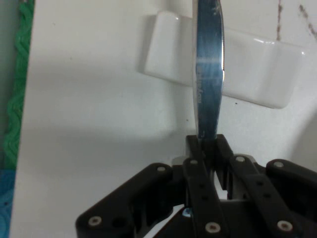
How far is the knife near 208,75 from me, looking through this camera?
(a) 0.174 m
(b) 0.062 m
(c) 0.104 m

(a)

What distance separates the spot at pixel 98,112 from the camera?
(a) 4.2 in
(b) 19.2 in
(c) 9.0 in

(c)

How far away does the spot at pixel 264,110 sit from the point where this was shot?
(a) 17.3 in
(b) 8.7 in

(b)

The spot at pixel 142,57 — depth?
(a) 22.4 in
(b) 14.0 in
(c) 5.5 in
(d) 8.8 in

(d)

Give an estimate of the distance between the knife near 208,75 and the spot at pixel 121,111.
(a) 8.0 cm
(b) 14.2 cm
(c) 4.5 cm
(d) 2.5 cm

(a)

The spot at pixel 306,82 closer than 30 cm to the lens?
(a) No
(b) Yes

(b)

